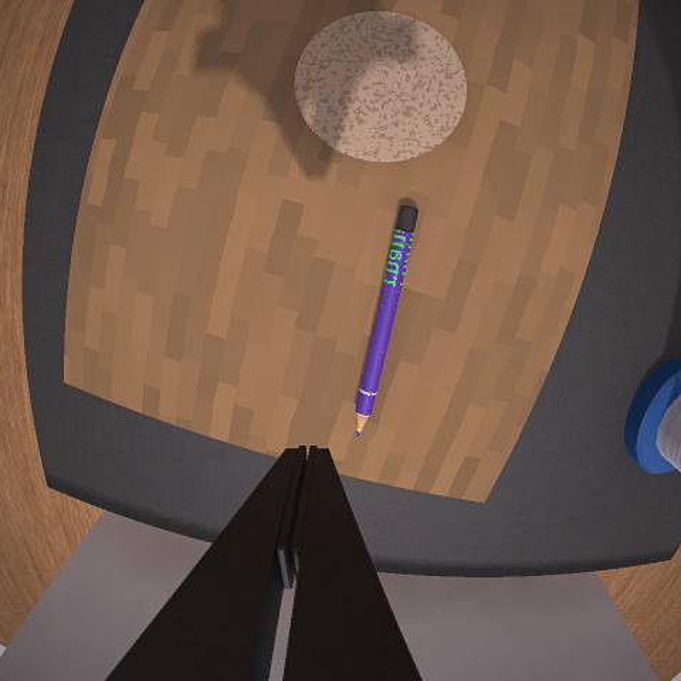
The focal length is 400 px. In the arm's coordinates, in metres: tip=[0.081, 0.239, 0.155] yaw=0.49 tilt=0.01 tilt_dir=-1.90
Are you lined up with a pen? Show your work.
Pen: at (386, 314)
Where the gripper would land: (335, 321)
Error right in the image ≈ 0.027 m
Error up in the image ≈ 0.006 m
Image right, in the arm's axes = (cos(yaw), sin(yaw)) = (cos(0.49), sin(0.49)) = (0.882, 0.471)
Image up, in the arm's axes = (-sin(yaw), cos(yaw)) = (-0.471, 0.882)
Move = error right × image right + error up × image up = 0.027 × (0.882, 0.471) + 0.006 × (-0.471, 0.882) = (0.021, 0.018) m
Goal = tip + move = (0.081, 0.239) + (0.021, 0.018) = (0.102, 0.257) m
Distance to move = √(0.021² + 0.018²) = 0.028 m
Lined up (within 0.02 m)? 0.028 ≥ 0.02, so no
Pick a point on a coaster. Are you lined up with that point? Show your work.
Coaster: at (380, 87)
Where the gripper would land: (335, 321)
Error right in the image ≈ 0.024 m
Error up in the image ≈ 0.128 m
Image right, in the arm's axes = (cos(yaw), sin(yaw)) = (cos(0.49), sin(0.49)) = (0.882, 0.471)
Image up, in the arm's axes = (-sin(yaw), cos(yaw)) = (-0.471, 0.882)
Move = error right × image right + error up × image up = 0.024 × (0.882, 0.471) + 0.128 × (-0.471, 0.882) = (-0.039, 0.124) m
Goal = tip + move = (0.081, 0.239) + (-0.039, 0.124) = (0.042, 0.363) m
Distance to move = √((-0.039)² + 0.124²) = 0.130 m
Lined up (within 0.02 m)? 0.130 ≥ 0.02, so no
